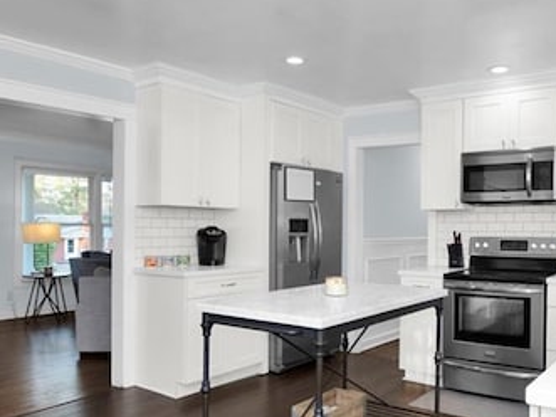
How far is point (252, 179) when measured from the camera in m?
4.80

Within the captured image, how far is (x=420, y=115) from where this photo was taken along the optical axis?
5.01 metres

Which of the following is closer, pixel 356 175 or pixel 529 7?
pixel 529 7

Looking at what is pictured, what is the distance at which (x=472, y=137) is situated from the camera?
4369mm

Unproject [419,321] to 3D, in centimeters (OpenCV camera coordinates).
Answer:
(109, 88, 424)

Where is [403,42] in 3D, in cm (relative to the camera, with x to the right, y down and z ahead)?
(80, -104, 352)

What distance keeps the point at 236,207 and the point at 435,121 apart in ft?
5.97

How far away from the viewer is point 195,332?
4085mm

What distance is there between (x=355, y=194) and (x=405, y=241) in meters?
1.14

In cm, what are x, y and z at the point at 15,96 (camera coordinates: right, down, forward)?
(-163, -70, 376)

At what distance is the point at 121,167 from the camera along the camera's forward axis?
441cm

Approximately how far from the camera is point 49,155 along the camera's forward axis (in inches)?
318

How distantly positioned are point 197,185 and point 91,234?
14.8ft

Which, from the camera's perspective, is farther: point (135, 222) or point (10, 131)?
point (10, 131)

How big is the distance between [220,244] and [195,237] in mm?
270

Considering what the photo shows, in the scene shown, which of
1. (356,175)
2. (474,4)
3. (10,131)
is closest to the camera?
(474,4)

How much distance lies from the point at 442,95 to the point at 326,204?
144 centimetres

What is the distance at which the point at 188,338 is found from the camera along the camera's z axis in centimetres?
406

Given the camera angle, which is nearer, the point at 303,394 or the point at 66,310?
the point at 303,394

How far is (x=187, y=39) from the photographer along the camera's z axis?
3.62 metres

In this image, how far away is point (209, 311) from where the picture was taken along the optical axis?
2.55 m

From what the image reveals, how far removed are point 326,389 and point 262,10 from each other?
2.72 meters

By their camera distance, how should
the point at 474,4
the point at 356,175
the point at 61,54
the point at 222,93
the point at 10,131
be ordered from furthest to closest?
the point at 10,131 > the point at 356,175 > the point at 222,93 > the point at 61,54 > the point at 474,4
